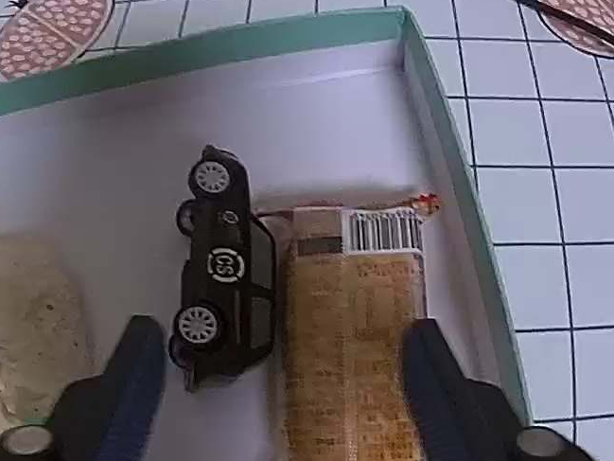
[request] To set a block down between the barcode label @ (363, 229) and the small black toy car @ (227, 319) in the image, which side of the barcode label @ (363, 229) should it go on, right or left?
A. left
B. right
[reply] A.
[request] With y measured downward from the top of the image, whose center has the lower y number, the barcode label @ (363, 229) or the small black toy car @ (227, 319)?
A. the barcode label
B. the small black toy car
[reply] A.
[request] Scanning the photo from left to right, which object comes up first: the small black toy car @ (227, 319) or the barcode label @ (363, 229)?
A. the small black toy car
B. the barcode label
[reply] A.
